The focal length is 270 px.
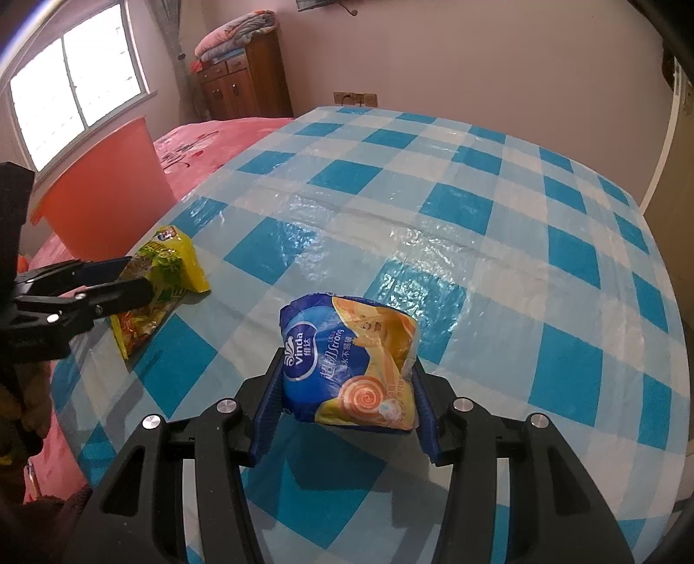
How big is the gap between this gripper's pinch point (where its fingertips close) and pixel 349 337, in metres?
0.036

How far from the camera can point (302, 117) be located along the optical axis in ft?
1.267

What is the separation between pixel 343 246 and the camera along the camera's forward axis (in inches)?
7.32

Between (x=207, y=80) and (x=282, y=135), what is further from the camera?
(x=207, y=80)

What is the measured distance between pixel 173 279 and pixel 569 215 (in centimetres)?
35.5

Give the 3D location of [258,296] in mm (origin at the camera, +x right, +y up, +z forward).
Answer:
(-59, -6, 166)

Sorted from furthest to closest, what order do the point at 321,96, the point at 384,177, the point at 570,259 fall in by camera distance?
1. the point at 321,96
2. the point at 384,177
3. the point at 570,259

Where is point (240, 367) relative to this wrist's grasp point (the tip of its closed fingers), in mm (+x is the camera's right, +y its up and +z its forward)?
(-63, -8, 8)

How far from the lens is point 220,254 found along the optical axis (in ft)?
0.638

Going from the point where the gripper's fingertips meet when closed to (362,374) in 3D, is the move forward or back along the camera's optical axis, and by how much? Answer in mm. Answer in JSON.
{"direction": "back", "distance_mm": 38}

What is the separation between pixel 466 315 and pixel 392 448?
3.36 inches

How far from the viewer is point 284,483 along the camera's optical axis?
99 mm

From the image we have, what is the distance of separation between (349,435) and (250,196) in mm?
226

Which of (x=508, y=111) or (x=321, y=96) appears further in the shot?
(x=321, y=96)

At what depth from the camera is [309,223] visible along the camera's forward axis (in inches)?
8.05

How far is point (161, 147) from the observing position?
37.69 inches

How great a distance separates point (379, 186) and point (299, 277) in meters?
0.118

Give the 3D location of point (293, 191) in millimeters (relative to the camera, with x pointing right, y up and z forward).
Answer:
(-53, 90, 236)

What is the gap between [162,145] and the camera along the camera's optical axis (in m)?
0.977

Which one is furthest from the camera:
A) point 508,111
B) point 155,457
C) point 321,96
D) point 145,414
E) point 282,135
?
point 321,96

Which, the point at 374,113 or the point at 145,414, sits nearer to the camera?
the point at 145,414

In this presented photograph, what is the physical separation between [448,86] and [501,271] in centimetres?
138.9

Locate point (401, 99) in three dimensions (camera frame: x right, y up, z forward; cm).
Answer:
(29.7, 108.0, 123.5)

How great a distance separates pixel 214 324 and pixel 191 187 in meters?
0.560

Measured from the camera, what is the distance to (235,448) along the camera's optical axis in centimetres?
6.0

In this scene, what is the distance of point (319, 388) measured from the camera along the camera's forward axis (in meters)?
0.089

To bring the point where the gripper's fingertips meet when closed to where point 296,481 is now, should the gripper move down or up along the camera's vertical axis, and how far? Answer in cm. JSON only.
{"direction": "down", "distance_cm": 5.5}
